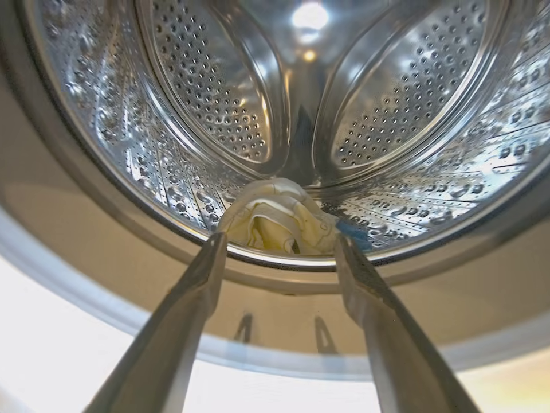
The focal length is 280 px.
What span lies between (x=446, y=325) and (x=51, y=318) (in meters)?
0.221

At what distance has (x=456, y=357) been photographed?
0.138 m

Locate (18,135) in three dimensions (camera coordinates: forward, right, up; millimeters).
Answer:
(130, -122, 34)

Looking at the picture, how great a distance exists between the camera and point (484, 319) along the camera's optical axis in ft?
0.433

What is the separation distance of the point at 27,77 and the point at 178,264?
129mm

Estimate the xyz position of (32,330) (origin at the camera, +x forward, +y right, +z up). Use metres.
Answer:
(0.174, -0.152, -0.078)

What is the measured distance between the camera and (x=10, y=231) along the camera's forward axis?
126mm

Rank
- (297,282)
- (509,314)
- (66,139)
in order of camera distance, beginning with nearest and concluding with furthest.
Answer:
(509,314)
(66,139)
(297,282)

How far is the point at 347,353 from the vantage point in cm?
15.8

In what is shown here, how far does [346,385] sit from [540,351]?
4.10 inches

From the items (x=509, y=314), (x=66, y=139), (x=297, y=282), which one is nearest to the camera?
(x=509, y=314)

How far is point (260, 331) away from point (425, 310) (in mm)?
96

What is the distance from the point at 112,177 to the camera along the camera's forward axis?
0.182 m

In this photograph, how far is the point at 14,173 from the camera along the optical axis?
12.6 centimetres

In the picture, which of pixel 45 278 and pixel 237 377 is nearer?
pixel 45 278

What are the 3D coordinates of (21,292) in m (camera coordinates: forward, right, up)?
(0.155, -0.142, -0.048)

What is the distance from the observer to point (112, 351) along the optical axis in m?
0.179

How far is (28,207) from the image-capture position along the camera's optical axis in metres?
0.129

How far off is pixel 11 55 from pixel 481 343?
26.0 cm

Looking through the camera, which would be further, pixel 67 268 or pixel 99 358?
pixel 99 358

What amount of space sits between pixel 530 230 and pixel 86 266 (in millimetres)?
232

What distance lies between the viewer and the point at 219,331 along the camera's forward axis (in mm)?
167
